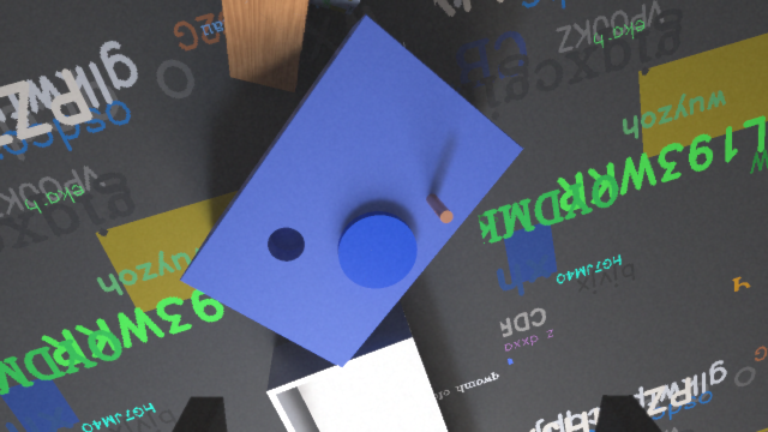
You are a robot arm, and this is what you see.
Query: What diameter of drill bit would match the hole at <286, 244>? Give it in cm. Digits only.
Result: 2.0
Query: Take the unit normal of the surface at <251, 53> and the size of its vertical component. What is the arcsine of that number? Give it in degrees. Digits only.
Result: 35
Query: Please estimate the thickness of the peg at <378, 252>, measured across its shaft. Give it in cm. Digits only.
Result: 4.3
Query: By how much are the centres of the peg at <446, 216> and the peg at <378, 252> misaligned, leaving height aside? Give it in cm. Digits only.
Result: 4.1
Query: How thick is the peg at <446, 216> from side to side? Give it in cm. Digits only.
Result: 0.6
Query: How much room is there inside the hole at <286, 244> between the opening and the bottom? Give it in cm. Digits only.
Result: 1.5
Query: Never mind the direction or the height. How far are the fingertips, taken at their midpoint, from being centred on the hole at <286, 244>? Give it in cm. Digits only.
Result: 4.3
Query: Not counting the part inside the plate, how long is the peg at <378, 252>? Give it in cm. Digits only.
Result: 0.7
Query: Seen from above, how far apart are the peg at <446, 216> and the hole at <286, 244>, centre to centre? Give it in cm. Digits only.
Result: 8.2
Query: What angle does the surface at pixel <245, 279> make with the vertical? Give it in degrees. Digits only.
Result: 90
